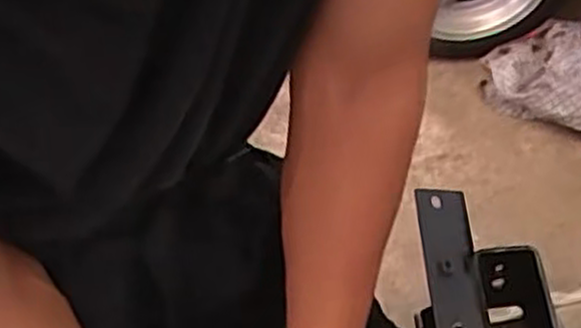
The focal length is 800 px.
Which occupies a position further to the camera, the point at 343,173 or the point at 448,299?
the point at 448,299

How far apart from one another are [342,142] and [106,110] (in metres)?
0.140

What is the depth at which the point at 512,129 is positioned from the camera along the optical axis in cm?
161.9

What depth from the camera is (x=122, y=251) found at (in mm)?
466

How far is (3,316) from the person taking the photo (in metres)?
0.407

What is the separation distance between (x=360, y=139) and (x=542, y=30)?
1.436m

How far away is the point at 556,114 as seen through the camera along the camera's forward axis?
1.552 metres

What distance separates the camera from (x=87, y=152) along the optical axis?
0.350 metres

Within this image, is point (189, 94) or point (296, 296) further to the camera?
point (296, 296)

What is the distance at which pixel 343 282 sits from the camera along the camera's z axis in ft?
1.513

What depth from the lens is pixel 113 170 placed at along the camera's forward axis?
366 mm

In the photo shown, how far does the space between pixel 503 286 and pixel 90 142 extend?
1.158ft

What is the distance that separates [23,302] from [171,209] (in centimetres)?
9.7

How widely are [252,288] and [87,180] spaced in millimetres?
233

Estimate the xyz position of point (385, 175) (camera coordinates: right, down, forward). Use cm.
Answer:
(5.2, 0.6, 43.6)

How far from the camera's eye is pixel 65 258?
1.487ft

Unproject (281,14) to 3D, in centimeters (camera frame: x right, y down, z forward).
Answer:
(-0.4, -6.4, 34.4)

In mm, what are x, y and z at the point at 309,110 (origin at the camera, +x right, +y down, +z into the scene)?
(10, -29, 434)

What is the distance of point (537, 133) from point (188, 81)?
1381mm

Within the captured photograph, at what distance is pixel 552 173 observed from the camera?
5.108ft

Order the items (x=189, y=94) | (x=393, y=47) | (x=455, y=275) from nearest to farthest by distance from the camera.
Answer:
1. (x=189, y=94)
2. (x=393, y=47)
3. (x=455, y=275)

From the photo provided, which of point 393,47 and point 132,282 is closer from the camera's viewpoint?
point 393,47

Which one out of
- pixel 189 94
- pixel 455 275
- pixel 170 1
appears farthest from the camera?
pixel 455 275
